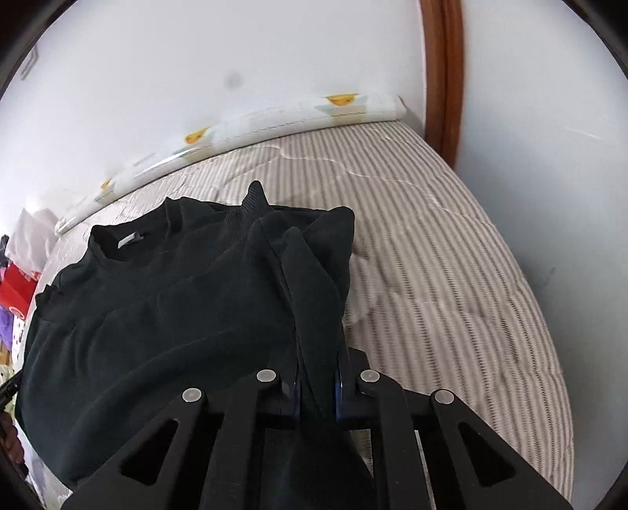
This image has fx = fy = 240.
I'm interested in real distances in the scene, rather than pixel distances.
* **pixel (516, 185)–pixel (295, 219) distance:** 32.7 centimeters.
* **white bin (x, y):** No white bin visible.
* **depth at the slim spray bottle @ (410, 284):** Not found.
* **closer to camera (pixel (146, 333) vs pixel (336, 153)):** Pixel (146, 333).
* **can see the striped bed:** True.
